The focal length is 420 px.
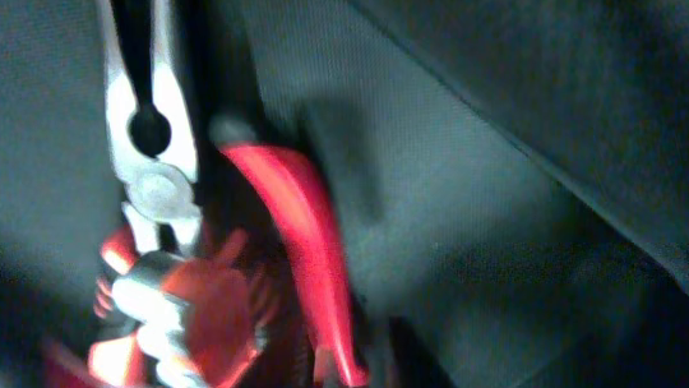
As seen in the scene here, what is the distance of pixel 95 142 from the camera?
11.1 cm

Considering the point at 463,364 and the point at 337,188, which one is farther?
the point at 463,364

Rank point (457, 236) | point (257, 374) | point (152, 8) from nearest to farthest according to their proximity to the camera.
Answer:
1. point (257, 374)
2. point (152, 8)
3. point (457, 236)

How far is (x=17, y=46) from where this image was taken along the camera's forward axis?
0.333ft

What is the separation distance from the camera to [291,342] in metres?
0.078

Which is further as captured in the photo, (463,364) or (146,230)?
(463,364)

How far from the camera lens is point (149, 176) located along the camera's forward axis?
0.343 feet

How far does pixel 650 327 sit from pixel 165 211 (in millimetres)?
136

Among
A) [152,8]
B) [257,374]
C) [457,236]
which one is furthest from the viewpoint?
[457,236]

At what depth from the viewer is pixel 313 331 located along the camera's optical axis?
0.114m

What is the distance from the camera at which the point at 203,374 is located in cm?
10.1

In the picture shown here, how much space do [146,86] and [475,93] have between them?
0.079 m

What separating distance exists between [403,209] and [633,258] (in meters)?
0.064

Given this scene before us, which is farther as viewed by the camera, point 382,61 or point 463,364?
point 463,364

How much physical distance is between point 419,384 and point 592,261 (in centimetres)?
7.7

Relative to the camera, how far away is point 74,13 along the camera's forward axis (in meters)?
0.098

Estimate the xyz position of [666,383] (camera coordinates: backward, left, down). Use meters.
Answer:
(-0.107, -0.083, 0.049)

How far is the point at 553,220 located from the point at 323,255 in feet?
0.202

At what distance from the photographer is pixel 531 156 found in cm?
10.2

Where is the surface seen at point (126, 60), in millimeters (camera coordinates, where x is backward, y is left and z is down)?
(-98, 52, -32)

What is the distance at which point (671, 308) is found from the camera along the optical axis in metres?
0.114

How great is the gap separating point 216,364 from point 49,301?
70mm

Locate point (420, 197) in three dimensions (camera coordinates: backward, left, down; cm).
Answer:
(-11.0, -2.0, 0.1)
